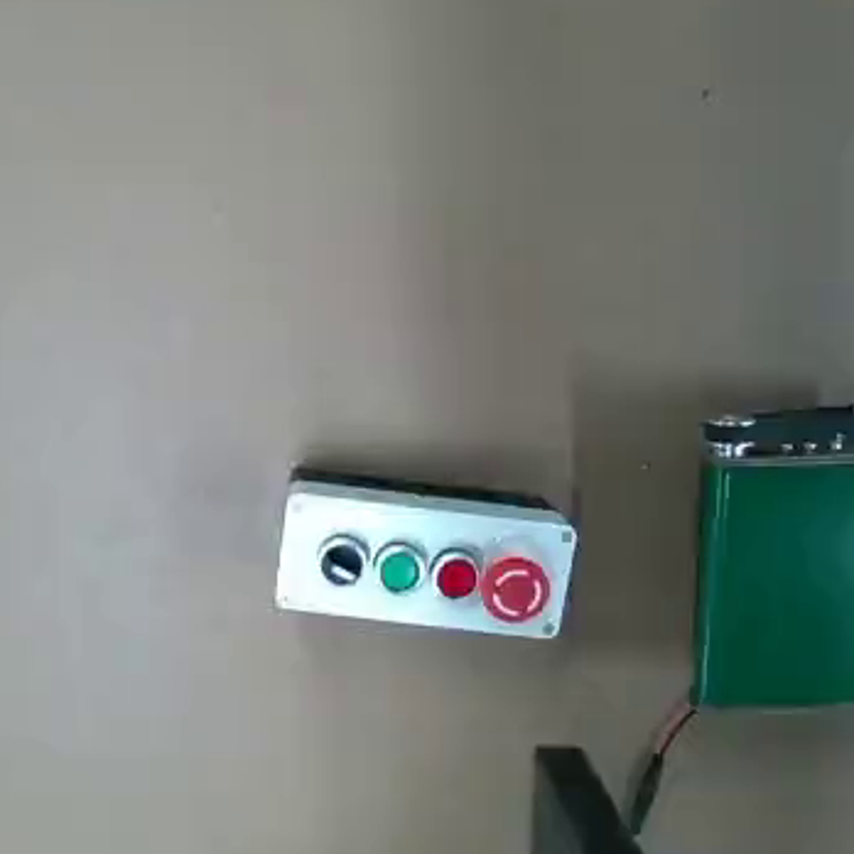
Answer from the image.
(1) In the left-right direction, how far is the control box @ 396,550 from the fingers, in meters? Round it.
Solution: Right: 0.05 meters.
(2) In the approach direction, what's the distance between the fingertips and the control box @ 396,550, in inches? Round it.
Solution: 15 inches.
